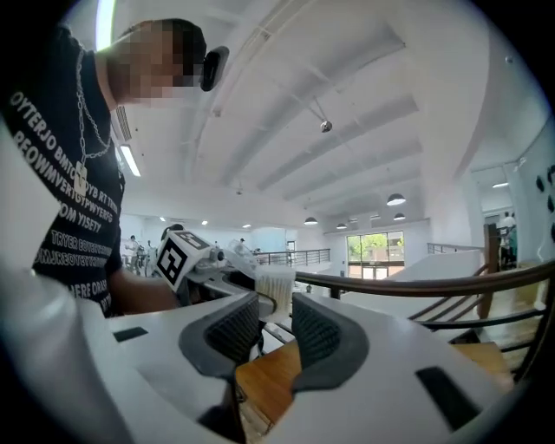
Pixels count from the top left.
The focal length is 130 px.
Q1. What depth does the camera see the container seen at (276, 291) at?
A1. 0.15 metres

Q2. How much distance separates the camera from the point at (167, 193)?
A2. 3.72 metres

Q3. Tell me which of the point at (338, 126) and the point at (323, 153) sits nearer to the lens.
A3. the point at (338, 126)

